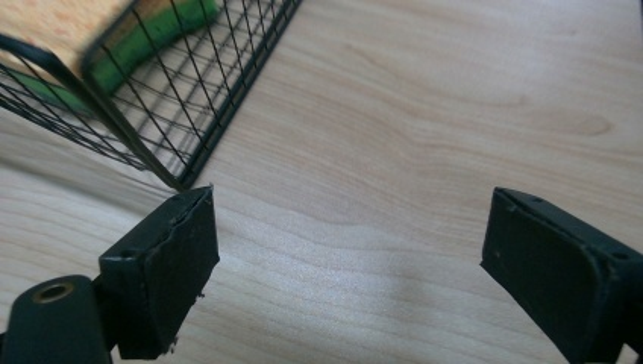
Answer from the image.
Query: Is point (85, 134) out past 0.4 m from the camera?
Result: No.
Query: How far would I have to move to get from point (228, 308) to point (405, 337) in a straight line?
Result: 0.068 m.
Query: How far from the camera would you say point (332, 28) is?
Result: 0.186 m.
